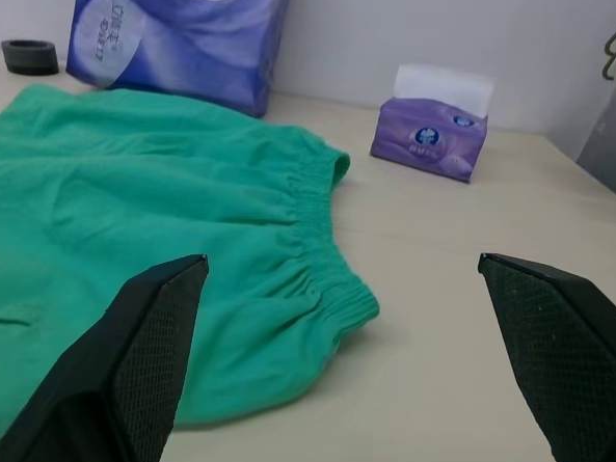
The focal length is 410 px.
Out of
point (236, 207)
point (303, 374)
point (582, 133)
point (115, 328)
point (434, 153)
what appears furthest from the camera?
point (582, 133)

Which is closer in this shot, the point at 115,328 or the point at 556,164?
the point at 115,328

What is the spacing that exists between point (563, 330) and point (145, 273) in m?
0.079

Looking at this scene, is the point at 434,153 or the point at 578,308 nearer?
the point at 578,308

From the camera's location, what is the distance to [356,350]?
21.2cm

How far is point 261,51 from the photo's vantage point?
506mm

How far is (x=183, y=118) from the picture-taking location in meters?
0.447

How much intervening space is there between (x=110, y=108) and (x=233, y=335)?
0.362 m

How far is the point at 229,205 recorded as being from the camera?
1.006 ft

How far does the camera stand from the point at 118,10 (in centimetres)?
50.6

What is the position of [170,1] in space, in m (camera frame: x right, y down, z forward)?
(-0.169, -0.284, 0.503)

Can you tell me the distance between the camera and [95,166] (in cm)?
30.2

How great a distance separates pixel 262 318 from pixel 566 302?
14.6cm

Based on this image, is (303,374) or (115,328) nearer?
(115,328)

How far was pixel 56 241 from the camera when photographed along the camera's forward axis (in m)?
0.251

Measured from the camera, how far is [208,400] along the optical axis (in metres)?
0.167

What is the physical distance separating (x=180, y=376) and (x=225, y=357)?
0.103 meters

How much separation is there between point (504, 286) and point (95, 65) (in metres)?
0.566

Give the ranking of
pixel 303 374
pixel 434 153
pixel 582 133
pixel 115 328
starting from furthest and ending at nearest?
pixel 582 133, pixel 434 153, pixel 303 374, pixel 115 328

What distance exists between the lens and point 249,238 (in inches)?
10.29

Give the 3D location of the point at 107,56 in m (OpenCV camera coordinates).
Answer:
(-0.252, -0.219, 0.510)

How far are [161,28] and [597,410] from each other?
1.867 feet

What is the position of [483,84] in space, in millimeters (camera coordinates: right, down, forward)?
(218, -181, 512)
